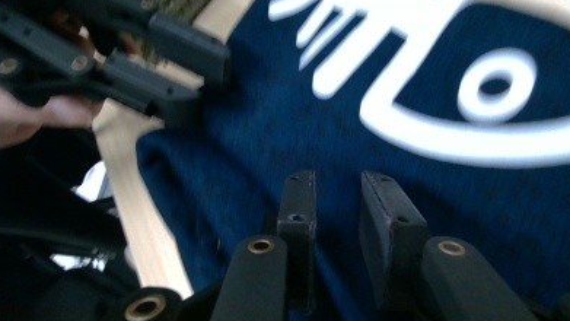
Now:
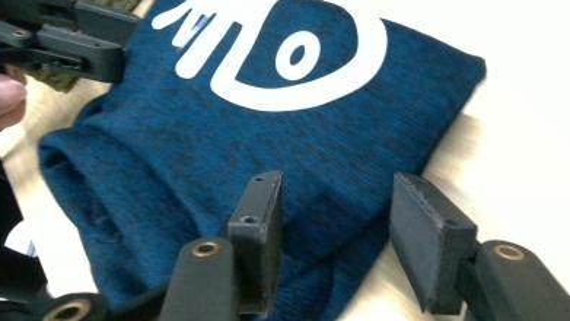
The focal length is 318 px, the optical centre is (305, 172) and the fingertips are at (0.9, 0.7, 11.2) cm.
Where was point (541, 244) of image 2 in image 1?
out of view
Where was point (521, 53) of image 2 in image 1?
out of view
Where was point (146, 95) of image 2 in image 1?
[269, 108]
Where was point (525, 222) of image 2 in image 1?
out of view
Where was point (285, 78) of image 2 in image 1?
[473, 112]
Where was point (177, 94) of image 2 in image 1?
[310, 111]
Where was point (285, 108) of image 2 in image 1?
[465, 154]
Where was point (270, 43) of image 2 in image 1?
[451, 60]
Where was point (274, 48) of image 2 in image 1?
[458, 69]
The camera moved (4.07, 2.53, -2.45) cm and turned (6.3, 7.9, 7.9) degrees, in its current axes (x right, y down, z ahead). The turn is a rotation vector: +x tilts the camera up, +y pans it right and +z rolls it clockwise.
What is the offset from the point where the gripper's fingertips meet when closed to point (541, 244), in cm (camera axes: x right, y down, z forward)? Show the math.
In image 1: out of view, so can't triangulate
Estimated depth ≈ 10.3 cm
Right of the camera = (x - centre x) * depth / focal length = (541 - 305) * 10.3 / 318 = 7.6 cm
Down from the camera = (y - centre y) * depth / focal length = (244 - 172) * 10.3 / 318 = 2.3 cm
Offset = (right, down, depth) - fingertips = (7.6, 2.3, 10.3) - (0.9, 0.7, 11.2) = (6.7, 1.6, -0.9) cm
If I closed now, would that point be between the fingertips? no
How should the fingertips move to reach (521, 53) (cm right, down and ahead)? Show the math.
In image 1: out of view, so can't triangulate
Estimated depth ≈ 12.8 cm
Right of the camera = (x - centre x) * depth / focal length = (521 - 305) * 12.8 / 318 = 8.7 cm
Down from the camera = (y - centre y) * depth / focal length = (53 - 172) * 12.8 / 318 = -4.8 cm
Offset = (right, down, depth) - fingertips = (8.7, -4.8, 12.8) - (0.9, 0.7, 11.2) = (7.8, -5.5, 1.6) cm
If I closed now, would that point be between the fingertips? no
